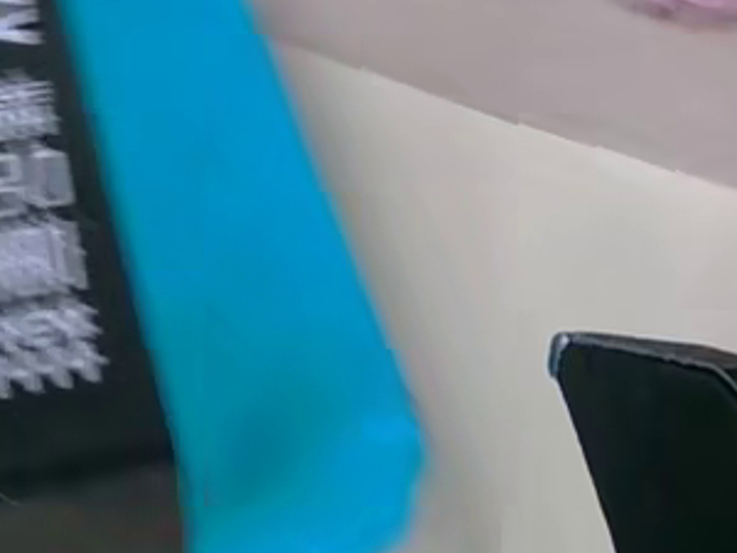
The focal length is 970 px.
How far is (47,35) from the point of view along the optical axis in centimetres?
20.4

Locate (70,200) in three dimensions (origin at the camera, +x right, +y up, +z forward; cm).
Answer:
(-5.6, 1.5, 17.8)

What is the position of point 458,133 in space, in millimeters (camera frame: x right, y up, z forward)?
(27, 44, 312)

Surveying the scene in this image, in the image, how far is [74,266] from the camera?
0.169 m

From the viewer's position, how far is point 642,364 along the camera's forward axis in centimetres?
9.2

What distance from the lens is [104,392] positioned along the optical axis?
0.155m

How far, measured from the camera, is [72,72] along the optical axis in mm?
200

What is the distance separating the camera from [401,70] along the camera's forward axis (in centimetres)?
32.0

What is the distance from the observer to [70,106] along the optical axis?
194 mm

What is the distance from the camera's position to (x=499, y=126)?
12.51 inches

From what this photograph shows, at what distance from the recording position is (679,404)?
87mm
